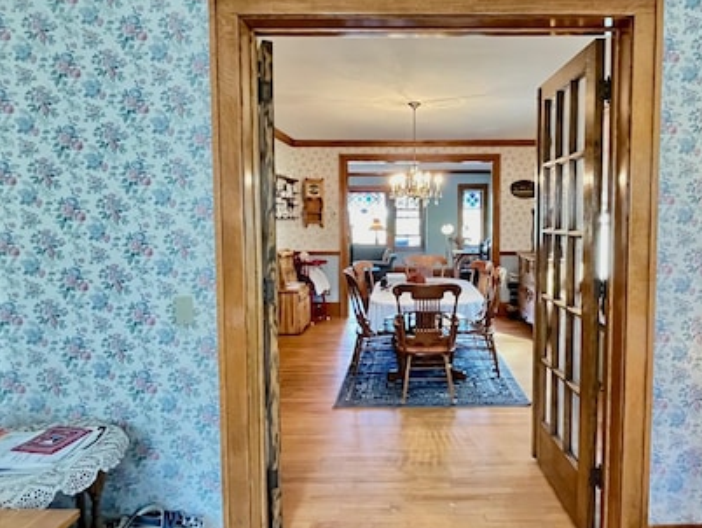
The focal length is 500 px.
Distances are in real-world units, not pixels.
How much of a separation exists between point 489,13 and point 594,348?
1.44 m

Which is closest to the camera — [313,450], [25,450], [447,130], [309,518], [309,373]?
[25,450]

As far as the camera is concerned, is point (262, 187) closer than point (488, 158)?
Yes

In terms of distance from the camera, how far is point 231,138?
1.93 m

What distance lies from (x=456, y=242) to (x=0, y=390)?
10.3m

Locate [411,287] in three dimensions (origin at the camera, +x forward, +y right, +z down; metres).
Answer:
(3.77, 0.48, 0.17)

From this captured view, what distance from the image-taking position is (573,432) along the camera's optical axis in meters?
2.31

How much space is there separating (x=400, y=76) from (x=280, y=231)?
360 centimetres

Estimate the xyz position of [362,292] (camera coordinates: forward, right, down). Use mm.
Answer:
(4810, 139, 264)

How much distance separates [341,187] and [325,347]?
8.24 feet

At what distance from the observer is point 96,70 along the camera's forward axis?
1967 mm

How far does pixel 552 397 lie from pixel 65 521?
2159 mm

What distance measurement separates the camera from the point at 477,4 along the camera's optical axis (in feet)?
5.79

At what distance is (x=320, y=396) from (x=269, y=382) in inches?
77.6

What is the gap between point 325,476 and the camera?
288 centimetres

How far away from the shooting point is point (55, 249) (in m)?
2.05

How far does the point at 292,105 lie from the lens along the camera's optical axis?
15.2 ft

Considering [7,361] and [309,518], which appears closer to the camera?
[7,361]

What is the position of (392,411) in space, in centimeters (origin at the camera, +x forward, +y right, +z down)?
(372, 33, 107)

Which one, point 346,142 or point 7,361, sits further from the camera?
point 346,142

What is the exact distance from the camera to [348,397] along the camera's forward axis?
4020mm

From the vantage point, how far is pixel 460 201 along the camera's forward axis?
1156 cm

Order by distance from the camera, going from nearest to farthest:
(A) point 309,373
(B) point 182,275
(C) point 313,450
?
1. (B) point 182,275
2. (C) point 313,450
3. (A) point 309,373
